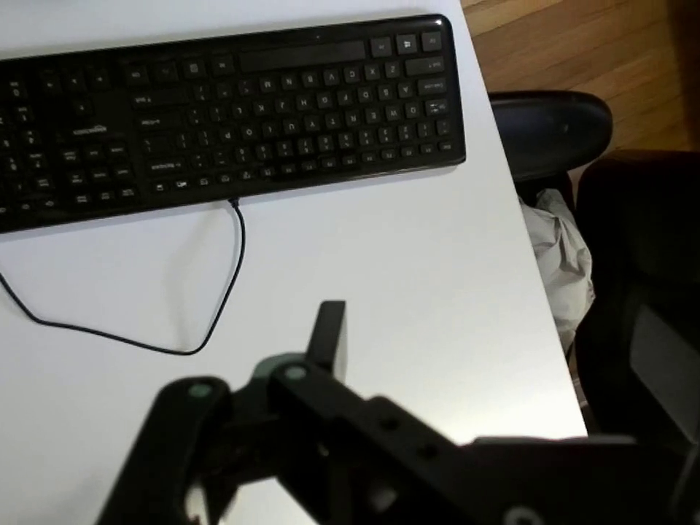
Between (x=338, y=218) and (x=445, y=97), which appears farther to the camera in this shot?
(x=338, y=218)

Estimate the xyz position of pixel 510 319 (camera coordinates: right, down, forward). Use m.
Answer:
(0.180, 0.064, 0.590)

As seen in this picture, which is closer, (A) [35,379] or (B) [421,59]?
(B) [421,59]

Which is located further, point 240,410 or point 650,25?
point 650,25

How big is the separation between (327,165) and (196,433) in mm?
422

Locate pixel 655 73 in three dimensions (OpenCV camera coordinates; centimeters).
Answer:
(74.1, -46.0, 125.5)

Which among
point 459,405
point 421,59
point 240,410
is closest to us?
point 240,410

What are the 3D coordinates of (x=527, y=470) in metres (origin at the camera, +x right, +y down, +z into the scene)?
(0.029, 0.034, 0.087)

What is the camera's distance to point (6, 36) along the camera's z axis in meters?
0.466

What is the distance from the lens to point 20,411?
1.813ft

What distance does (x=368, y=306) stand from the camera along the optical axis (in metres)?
0.565

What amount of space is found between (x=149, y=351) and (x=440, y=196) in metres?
0.331

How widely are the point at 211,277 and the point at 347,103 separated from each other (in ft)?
0.702

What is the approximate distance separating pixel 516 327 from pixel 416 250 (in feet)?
0.500

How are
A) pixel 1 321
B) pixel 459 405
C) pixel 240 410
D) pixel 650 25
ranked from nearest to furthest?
1. pixel 240 410
2. pixel 1 321
3. pixel 459 405
4. pixel 650 25

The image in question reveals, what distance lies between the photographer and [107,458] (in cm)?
57.8

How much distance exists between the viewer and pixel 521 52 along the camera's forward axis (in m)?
1.210

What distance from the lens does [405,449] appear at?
0.085m

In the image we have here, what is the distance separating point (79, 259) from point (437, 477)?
20.31 inches

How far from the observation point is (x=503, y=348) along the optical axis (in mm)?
600

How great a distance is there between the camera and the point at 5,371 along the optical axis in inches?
21.24

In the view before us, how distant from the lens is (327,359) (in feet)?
0.413

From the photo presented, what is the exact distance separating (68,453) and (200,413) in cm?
56.3
